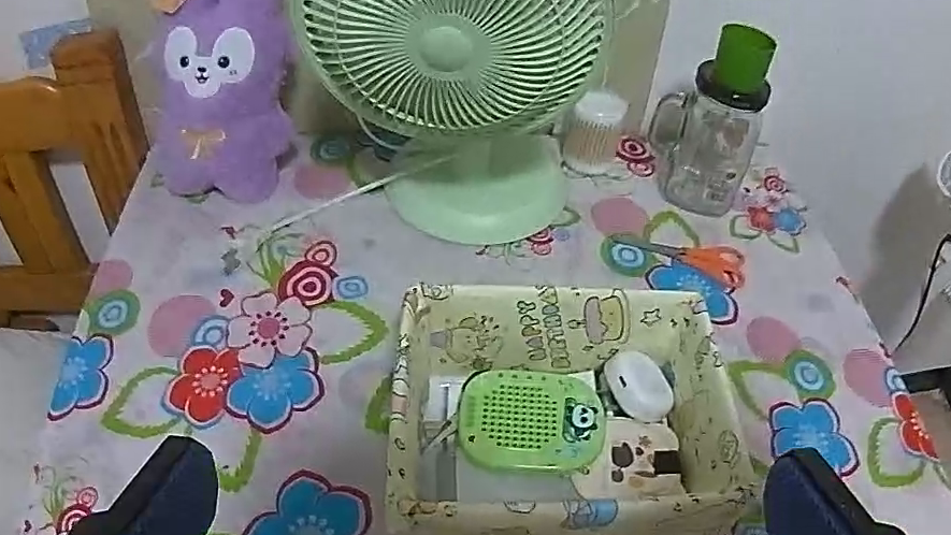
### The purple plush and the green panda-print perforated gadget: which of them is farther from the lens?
The purple plush.

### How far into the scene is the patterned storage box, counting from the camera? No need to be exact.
43 centimeters.

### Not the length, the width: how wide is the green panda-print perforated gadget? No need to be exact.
9 centimeters.

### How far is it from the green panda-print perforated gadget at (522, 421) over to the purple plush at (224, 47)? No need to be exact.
41 centimeters.

